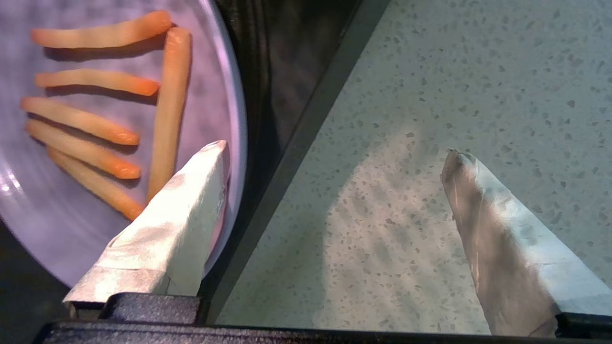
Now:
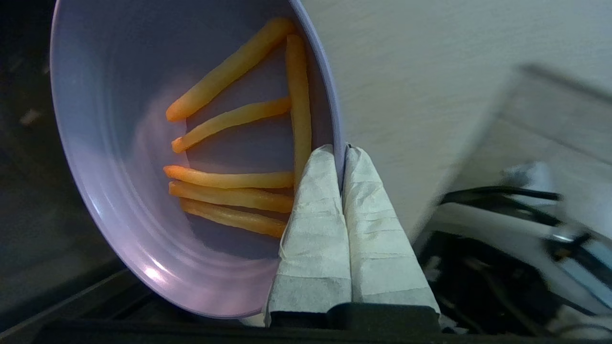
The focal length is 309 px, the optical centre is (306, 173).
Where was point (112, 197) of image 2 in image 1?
out of view
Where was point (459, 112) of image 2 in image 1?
out of view
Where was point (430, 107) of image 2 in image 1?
out of view
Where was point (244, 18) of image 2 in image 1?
out of view
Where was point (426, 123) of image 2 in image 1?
out of view
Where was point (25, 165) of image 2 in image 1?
out of view
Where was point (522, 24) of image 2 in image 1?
out of view
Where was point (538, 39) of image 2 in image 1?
out of view
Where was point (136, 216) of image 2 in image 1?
out of view
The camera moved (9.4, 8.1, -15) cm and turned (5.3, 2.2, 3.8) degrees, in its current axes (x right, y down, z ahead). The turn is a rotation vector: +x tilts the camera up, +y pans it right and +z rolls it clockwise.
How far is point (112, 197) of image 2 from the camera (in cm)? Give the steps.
Same point in image 1: out of view, so can't triangulate
Depth ≈ 20.0 cm
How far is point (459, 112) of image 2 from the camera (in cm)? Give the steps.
Same point in image 1: out of view, so can't triangulate
Depth ≈ 25.6 cm
